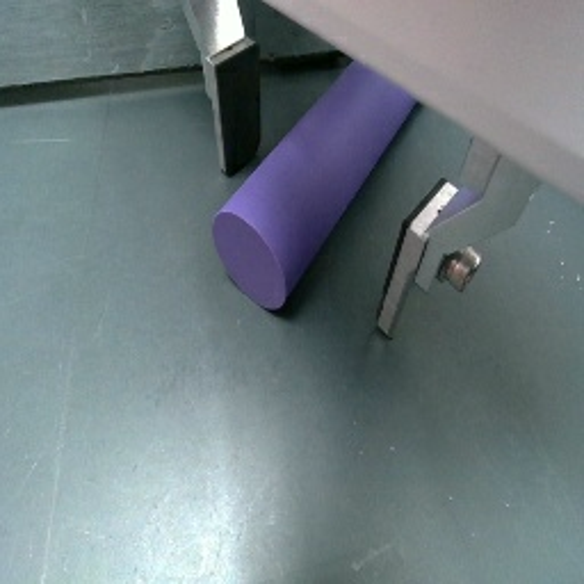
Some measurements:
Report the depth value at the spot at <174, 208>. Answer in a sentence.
The camera is separated from the spot at <174, 208> by 6.3 inches.
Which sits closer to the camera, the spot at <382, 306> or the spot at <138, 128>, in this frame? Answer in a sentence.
For the spot at <382, 306> versus the spot at <138, 128>, closer to the camera is the spot at <382, 306>.
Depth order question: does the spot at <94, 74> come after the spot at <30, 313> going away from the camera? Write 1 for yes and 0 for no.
1
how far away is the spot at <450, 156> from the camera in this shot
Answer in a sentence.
The distance from the camera to the spot at <450, 156> is 6.9 inches.
